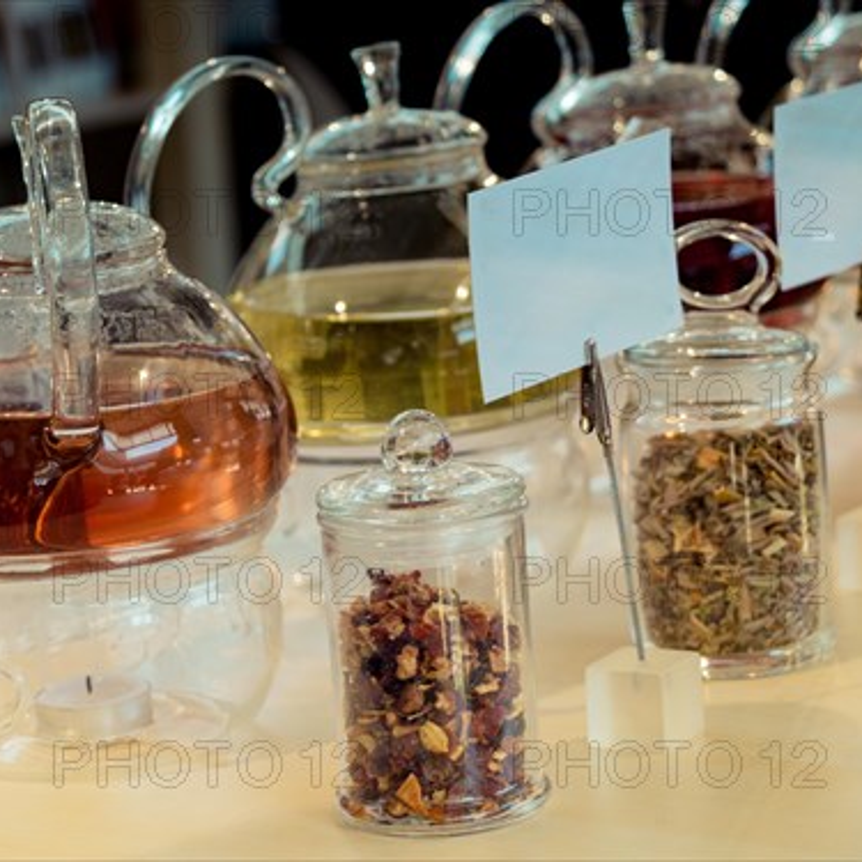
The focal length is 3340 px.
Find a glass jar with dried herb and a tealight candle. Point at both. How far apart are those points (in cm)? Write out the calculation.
Glass jar with dried herb: pixel (729, 479), depth ≈ 111.7 cm
Tealight candle: pixel (95, 706), depth ≈ 109.3 cm
Offset in the image plane ≈ 22.4 cm
Depth offset = 111.7 - 109.3 = 2.4 cm
Total distance = sqrt(offset in the image plane^2 + depth offset^2) = sqrt(22.4^2 + 2.4^2) = 22.5 cm
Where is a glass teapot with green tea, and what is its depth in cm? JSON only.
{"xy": [373, 279], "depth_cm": 124.4}
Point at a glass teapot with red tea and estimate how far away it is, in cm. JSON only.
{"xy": [70, 481], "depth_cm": 104.3}
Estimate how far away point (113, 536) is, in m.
1.05
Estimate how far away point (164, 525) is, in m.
1.05
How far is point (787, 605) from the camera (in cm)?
112.0
